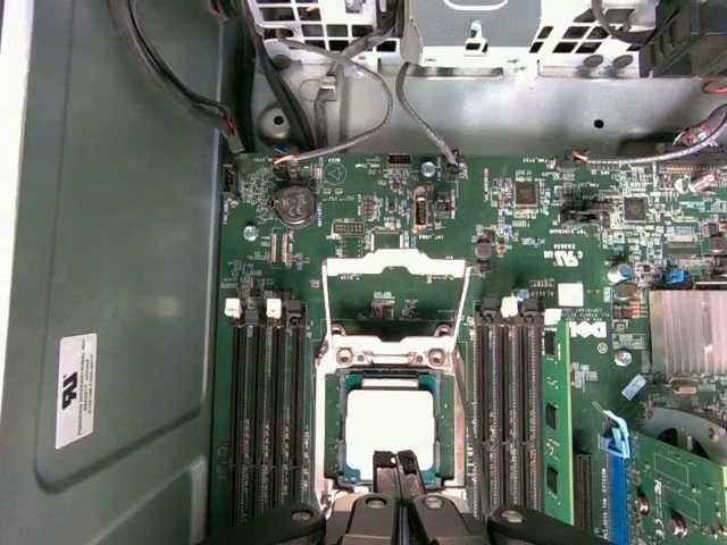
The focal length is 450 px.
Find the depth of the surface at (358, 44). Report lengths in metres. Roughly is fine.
Roughly 0.24 m.
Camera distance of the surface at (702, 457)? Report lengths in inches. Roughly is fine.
Roughly 7 in.
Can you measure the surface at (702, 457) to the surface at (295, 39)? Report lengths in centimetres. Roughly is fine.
Roughly 27 cm.
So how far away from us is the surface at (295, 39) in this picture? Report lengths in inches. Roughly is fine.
Roughly 10 in.
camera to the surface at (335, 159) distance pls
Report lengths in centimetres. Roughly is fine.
Roughly 24 cm.
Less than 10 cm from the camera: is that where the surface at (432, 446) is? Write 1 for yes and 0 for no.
0
